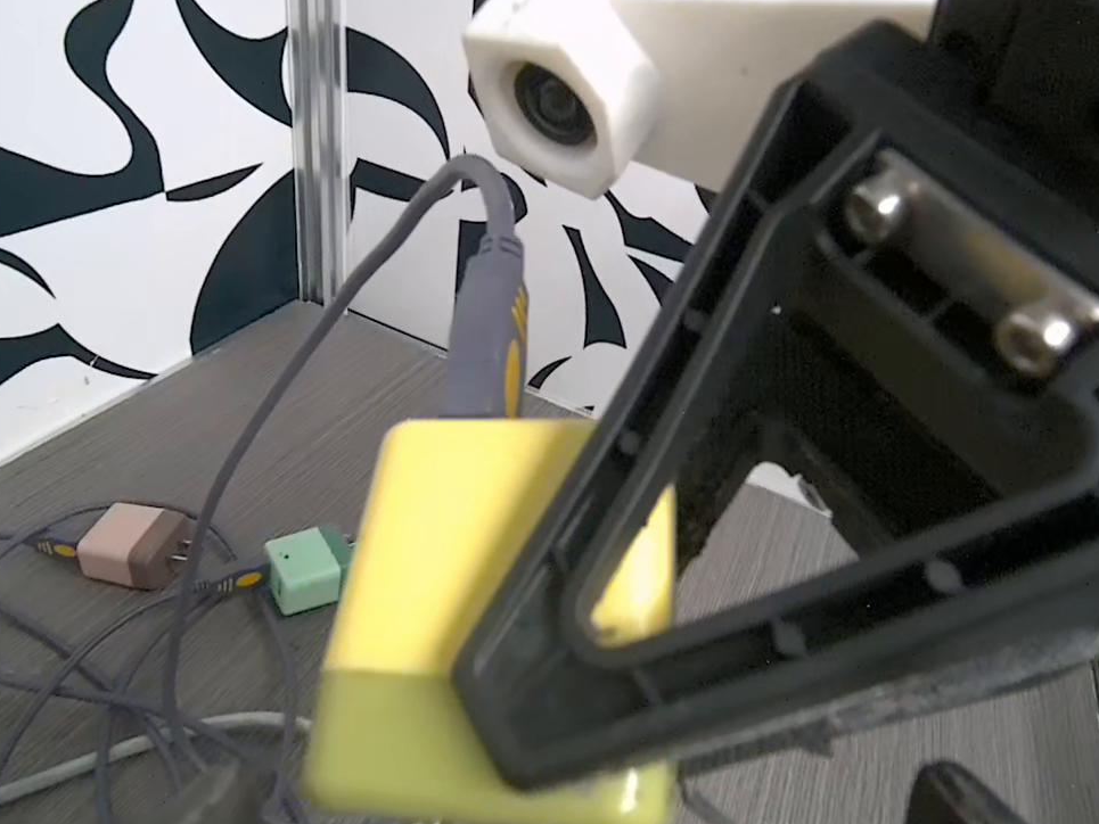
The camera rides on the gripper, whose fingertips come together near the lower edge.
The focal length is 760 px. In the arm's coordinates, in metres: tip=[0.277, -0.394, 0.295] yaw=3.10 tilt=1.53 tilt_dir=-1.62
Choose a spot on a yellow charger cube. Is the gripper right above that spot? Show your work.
Yellow charger cube: at (437, 574)
Going straight down, the gripper lands at: (568, 812)
Error right in the image: about -0.020 m
Error up in the image: about 0.017 m
Image right, in the arm's axes = (cos(yaw), sin(yaw)) = (cos(3.10), sin(3.10)) = (-0.999, 0.042)
Image up, in the arm's axes = (-sin(yaw), cos(yaw)) = (-0.042, -0.999)
Move = error right * image right + error up * image up = -0.020 * (-0.999, 0.042) + 0.017 * (-0.042, -0.999) = (0.019, -0.018) m
Target = tip + move = (0.277, -0.394) + (0.019, -0.018) = (0.296, -0.412) m
Length of the move = sqrt(0.019^2 + (-0.018)^2) = 0.026 m
Lined up (within 0.02 m)? 0.026 >= 0.02, so no
